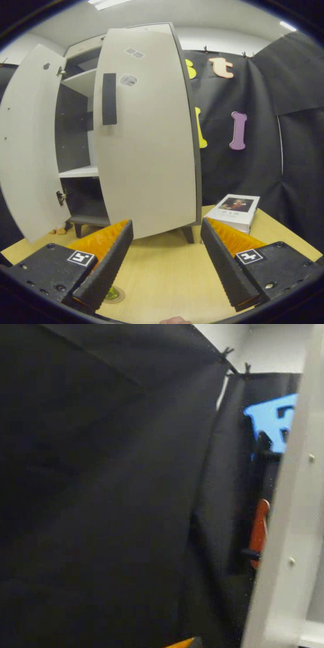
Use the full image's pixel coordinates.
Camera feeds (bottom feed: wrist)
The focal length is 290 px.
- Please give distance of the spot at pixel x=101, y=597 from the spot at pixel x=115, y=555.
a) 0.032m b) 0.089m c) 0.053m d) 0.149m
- d)
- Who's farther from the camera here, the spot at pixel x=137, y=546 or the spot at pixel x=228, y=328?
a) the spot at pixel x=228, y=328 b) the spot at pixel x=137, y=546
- a)
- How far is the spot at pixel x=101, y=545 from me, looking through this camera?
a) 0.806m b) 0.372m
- a)
